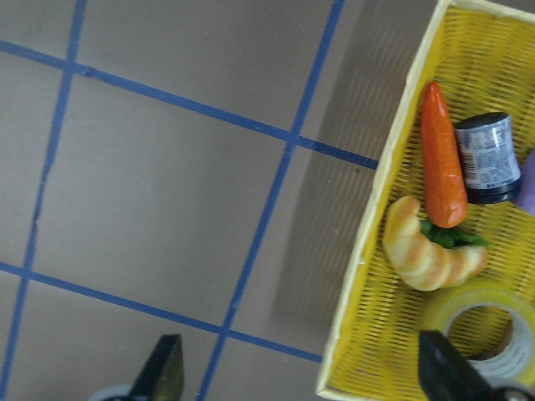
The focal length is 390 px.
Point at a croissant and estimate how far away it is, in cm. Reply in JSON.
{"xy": [418, 251], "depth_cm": 38.6}
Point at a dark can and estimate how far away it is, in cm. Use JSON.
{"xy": [486, 159], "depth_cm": 36.0}
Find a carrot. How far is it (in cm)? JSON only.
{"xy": [442, 163], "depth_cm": 37.3}
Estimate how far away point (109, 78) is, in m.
0.391
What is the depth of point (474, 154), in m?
0.365
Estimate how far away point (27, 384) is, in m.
0.485
